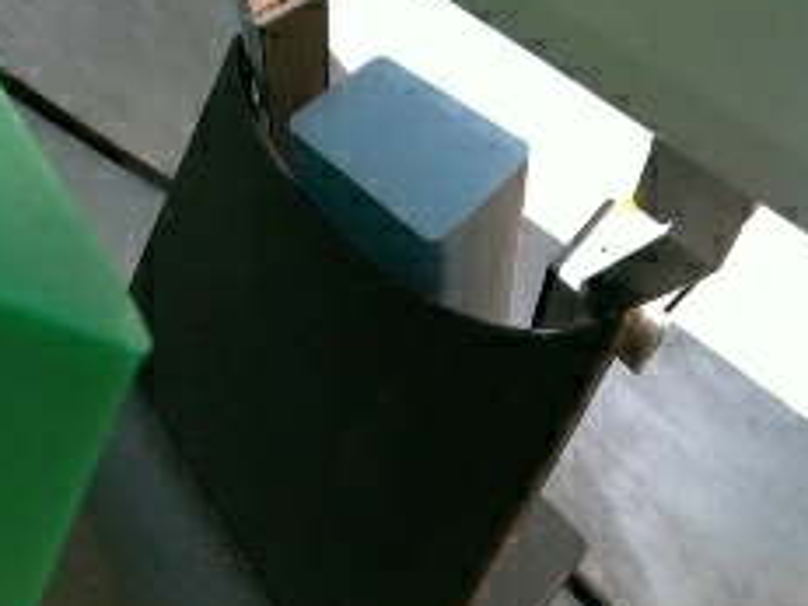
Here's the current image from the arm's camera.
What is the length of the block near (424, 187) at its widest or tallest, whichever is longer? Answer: 5.3cm.
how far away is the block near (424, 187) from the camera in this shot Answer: 11.0cm.
